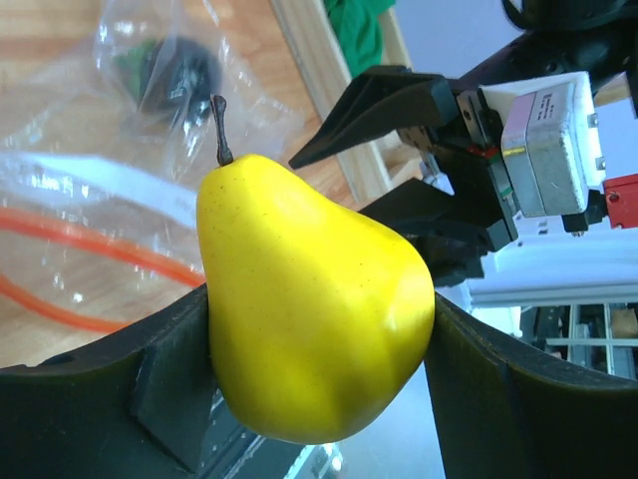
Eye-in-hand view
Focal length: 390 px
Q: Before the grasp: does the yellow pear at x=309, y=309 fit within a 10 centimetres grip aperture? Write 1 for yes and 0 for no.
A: 1
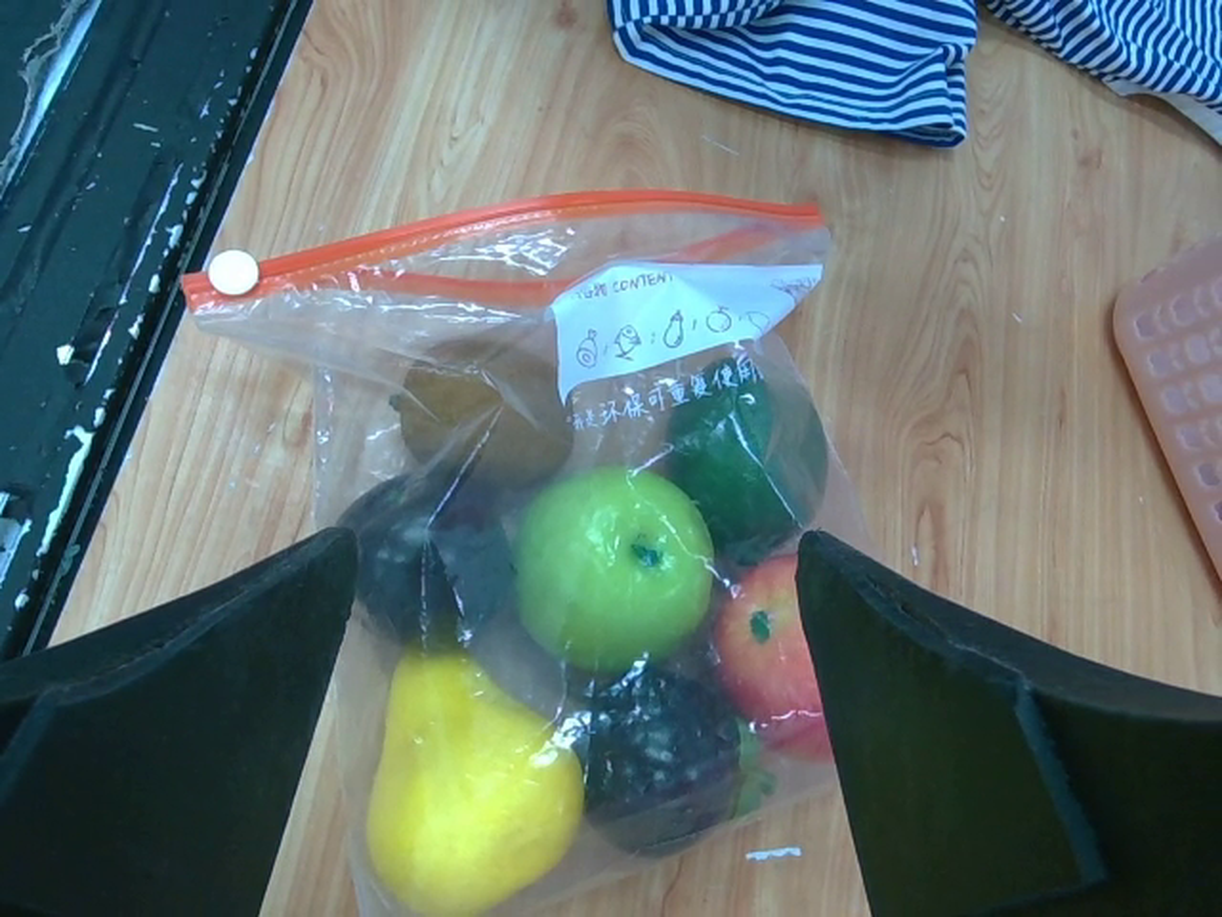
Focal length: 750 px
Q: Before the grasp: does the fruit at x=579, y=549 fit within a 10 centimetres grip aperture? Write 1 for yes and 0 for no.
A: 1
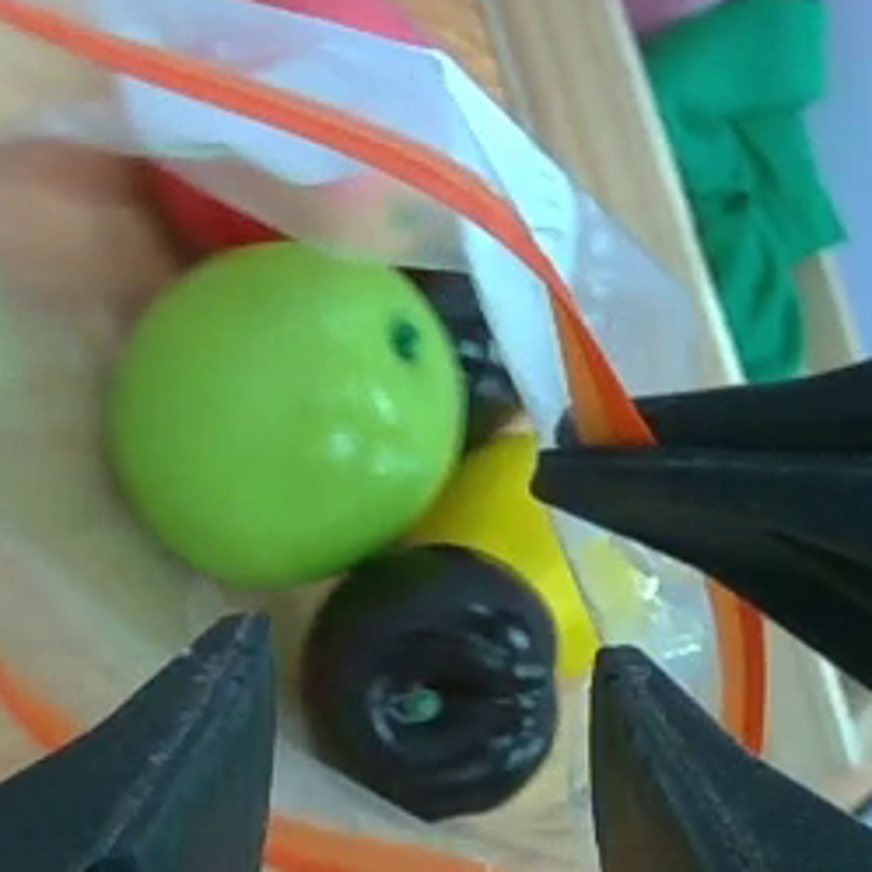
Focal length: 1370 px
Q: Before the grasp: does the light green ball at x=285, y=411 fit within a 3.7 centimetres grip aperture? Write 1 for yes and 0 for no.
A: 0
